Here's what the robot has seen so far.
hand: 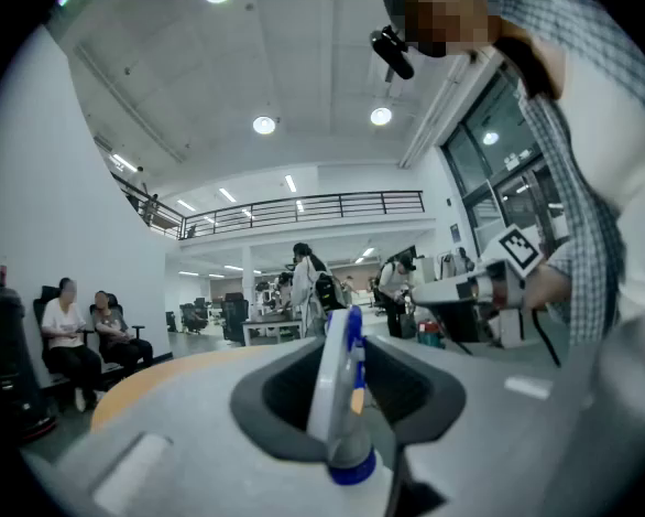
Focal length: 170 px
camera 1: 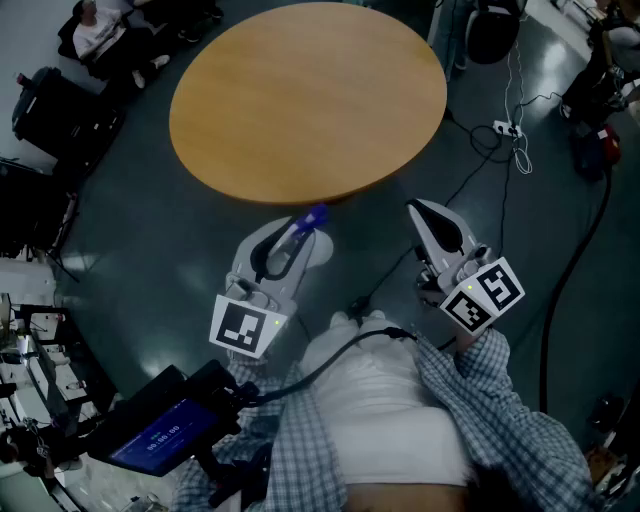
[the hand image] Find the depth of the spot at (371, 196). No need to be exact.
I'd say 3.9 m.
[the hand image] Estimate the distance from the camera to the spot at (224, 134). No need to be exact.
It's 3.2 m away.
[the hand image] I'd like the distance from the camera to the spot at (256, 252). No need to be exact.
Looks like 3.9 m.
